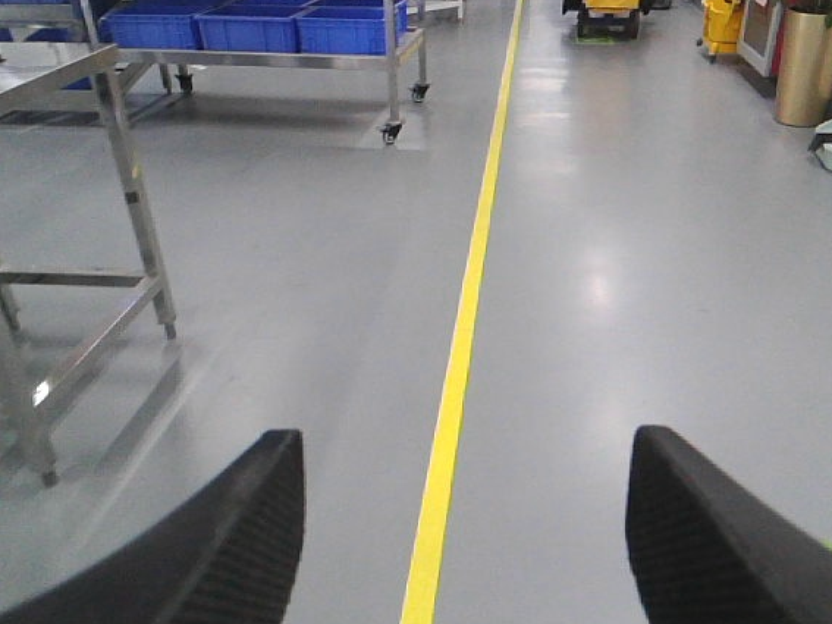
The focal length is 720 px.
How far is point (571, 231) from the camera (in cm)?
267.3
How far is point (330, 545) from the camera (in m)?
1.412
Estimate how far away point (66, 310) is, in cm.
218.0
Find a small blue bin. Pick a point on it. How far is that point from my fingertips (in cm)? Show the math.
Where the fingertips would meet: at (466, 478), depth ~ 12.0 cm
Small blue bin: at (234, 28), depth ~ 343.7 cm
Forward = object depth - fingertip depth = 343.7 - 12.0 = 331.7 cm
Right of the fingertips ~ -109.1 cm
Down from the fingertips ~ -129.8 cm
Total distance = sqrt(forward**2 + right**2 + down**2) = sqrt(331.7**2 + (-109.1)**2 + (-129.8)**2) = 372.5 cm
